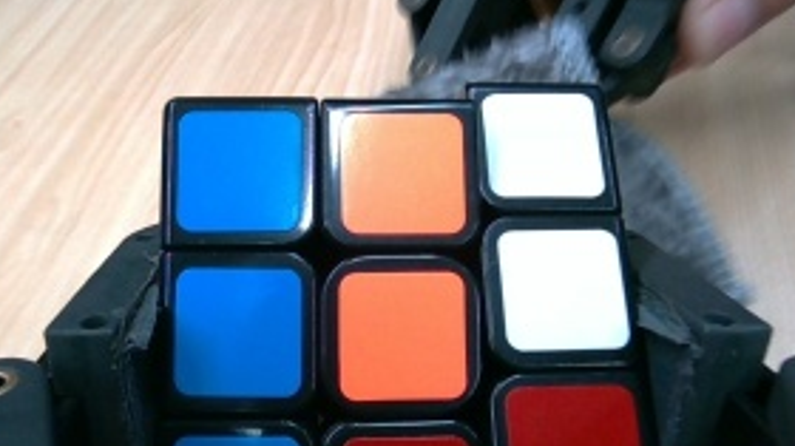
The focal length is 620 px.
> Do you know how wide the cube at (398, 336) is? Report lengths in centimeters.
1.9cm
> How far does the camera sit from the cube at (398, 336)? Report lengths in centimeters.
8.1cm
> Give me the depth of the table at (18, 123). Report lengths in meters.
0.368m
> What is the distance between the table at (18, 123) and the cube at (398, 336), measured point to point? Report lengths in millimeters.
363mm
